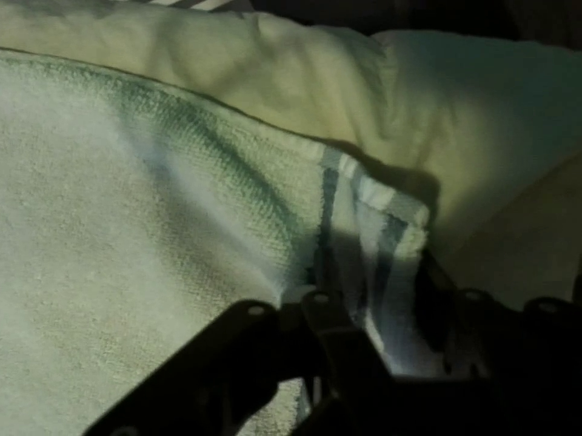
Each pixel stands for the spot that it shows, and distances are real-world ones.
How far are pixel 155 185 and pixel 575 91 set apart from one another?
0.169m

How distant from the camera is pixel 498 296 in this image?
6.93 inches

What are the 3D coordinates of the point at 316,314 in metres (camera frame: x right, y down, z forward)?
(0.007, 0.026, 0.117)

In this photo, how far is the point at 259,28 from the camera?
199 millimetres

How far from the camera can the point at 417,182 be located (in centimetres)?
16.3

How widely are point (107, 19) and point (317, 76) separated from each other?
0.111 m

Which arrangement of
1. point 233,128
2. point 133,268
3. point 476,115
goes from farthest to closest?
1. point 133,268
2. point 233,128
3. point 476,115

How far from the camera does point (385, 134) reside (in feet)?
0.553

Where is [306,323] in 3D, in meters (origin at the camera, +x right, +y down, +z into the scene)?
(0.004, 0.028, 0.116)

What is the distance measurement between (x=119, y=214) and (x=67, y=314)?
0.059 metres

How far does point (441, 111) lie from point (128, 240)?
144mm

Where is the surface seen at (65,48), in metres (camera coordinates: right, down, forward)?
(-0.110, -0.083, 0.218)

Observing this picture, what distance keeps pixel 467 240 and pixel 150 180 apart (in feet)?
0.445

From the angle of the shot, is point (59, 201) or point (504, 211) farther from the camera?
point (59, 201)

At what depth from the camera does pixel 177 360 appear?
0.099m

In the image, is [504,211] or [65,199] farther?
[65,199]

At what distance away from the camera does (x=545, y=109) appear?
0.523ft

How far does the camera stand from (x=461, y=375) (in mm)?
112

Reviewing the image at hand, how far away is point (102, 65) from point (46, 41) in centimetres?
3.8

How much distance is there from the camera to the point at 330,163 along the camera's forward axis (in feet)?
0.553

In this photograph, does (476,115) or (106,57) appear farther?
(106,57)

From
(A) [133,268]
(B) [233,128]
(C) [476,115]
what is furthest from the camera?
(A) [133,268]

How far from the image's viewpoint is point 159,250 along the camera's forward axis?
0.199 metres
